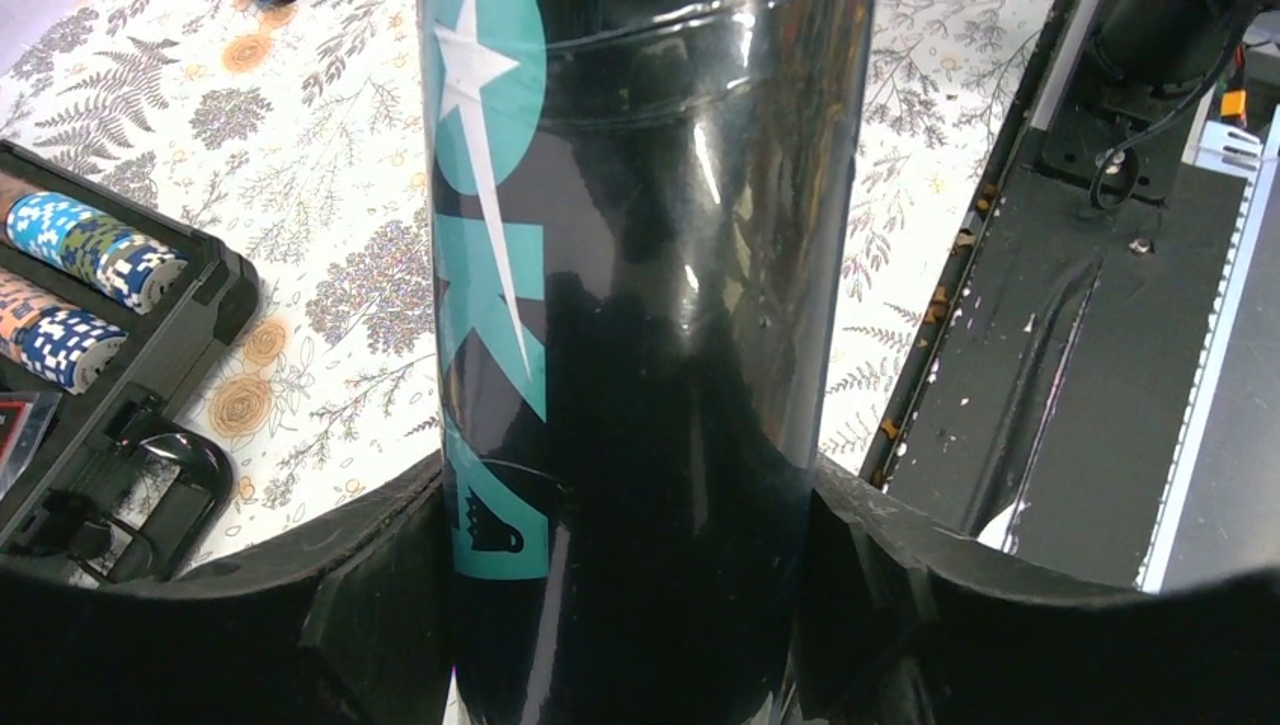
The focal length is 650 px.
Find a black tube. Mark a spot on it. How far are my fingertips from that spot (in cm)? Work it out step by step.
Where the fingertips would meet: pixel (633, 451), depth ≈ 14.9 cm
Black tube: pixel (646, 120), depth ≈ 7.1 cm
Ahead = object depth - fingertip depth = 7.1 - 14.9 = -7.8 cm
Right of the fingertips ≈ 0.3 cm
Down from the fingertips ≈ -4.6 cm
Distance = √(ahead² + right² + down²) = √((-7.8)² + 0.3² + (-4.6)²) = 9.1 cm
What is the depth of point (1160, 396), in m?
0.327
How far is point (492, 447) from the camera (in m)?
0.087
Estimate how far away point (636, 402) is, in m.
0.081
